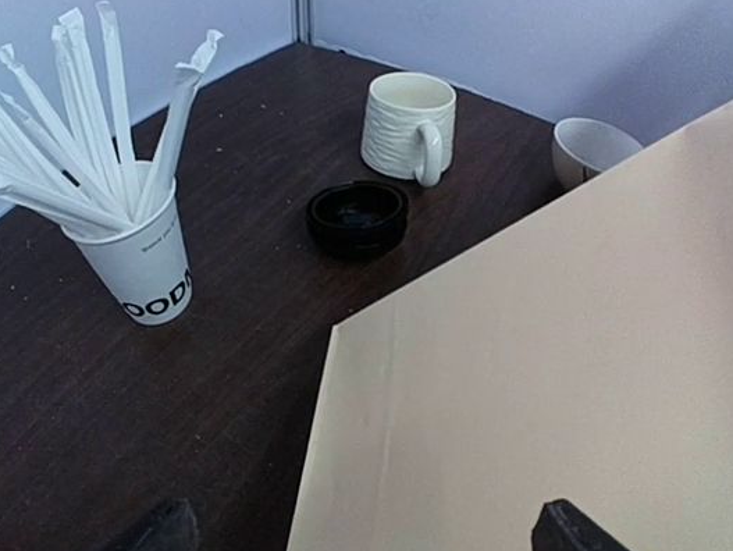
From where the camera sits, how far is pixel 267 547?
0.249 m

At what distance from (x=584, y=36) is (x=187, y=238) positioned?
58.1 cm

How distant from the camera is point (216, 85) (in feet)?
2.111

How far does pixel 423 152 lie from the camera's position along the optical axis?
431 mm

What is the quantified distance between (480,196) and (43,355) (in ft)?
1.464

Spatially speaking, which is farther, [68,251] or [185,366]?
[68,251]

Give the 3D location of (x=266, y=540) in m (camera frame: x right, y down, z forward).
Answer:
(-0.062, 0.163, 0.252)

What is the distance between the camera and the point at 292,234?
430 mm

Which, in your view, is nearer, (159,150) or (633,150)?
(159,150)

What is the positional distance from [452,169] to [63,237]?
430 mm

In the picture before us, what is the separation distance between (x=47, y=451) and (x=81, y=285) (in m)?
0.163

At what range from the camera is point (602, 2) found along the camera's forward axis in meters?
0.506

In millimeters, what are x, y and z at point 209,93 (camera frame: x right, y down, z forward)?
(-229, -266, 624)

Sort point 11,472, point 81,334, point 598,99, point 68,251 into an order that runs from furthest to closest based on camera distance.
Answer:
point 598,99 → point 68,251 → point 81,334 → point 11,472

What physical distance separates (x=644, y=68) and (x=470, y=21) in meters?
0.269

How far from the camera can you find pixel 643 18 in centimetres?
48.8

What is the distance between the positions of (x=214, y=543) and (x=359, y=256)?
0.829 feet

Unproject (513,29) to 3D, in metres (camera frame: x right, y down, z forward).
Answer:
(0.218, -0.364, 0.607)

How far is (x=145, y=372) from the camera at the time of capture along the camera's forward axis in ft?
1.072

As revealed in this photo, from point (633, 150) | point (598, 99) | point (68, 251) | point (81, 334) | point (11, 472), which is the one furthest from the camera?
point (598, 99)

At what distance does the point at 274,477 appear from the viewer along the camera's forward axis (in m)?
0.281

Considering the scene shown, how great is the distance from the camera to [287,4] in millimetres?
739
